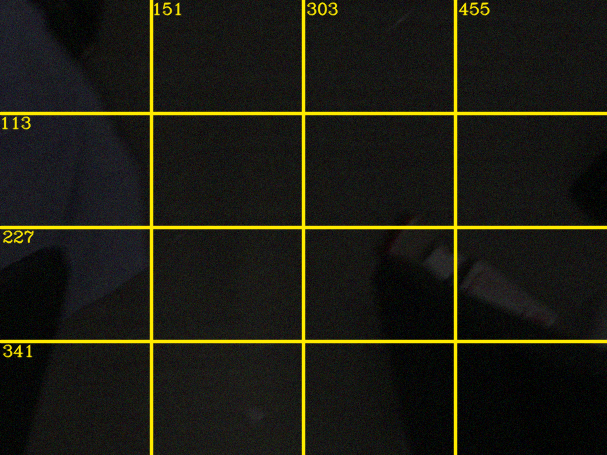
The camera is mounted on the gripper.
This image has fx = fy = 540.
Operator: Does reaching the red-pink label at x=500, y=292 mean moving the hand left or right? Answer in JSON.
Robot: {"result": "right"}
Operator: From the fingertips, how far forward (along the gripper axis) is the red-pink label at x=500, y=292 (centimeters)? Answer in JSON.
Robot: {"result_cm": 10.2}
